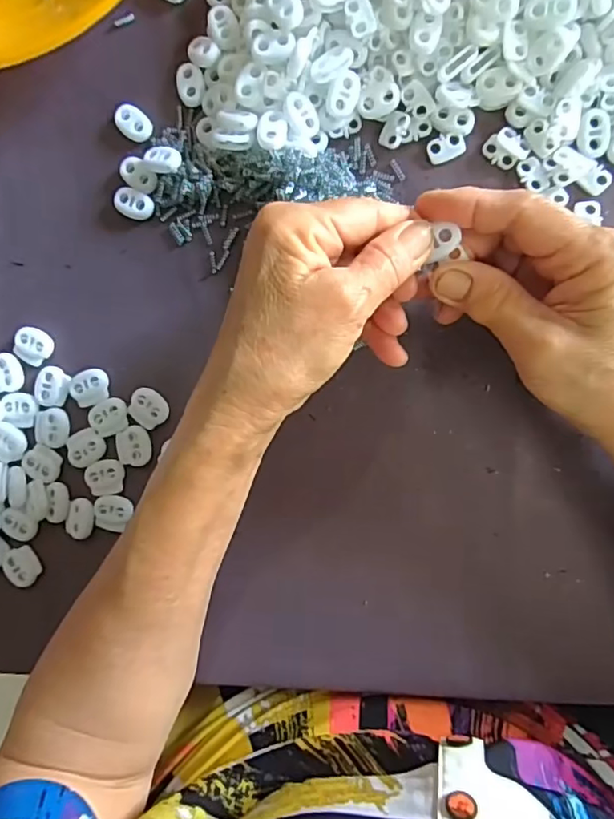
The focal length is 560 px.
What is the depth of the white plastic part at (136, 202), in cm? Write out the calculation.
Endpoints: (113, 196), (153, 214)
Actual size: about 2.4 cm
Size in pixels = sqrt((153 - 113)^2 + (214 - 196)^2) = 44 px
Depth = focal length * actual size / size in pixels = 560 * 2.4 / 44 = 30.5 cm
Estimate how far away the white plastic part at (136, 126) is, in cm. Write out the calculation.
Endpoints: (117, 108), (148, 139)
Actual size: about 2.5 cm
Size in pixels = sqrt((148 - 117)^2 + (139 - 108)^2) = 44 px
Depth = focal length * actual size / size in pixels = 560 * 2.5 / 44 = 31.8 cm
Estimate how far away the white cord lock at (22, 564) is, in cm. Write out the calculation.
Endpoints: (8, 551), (36, 581)
Actual size: about 2.3 cm
Size in pixels = sqrt((36 - 8)^2 + (581 - 551)^2) = 41 px
Depth = focal length * actual size / size in pixels = 560 * 2.3 / 41 = 31.4 cm
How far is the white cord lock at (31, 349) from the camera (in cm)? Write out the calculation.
Endpoints: (12, 347), (54, 347)
Actual size: about 2.4 cm
Size in pixels = 54 - 12 = 42 px
Depth = focal length * actual size / size in pixels = 560 * 2.4 / 42 = 32.0 cm
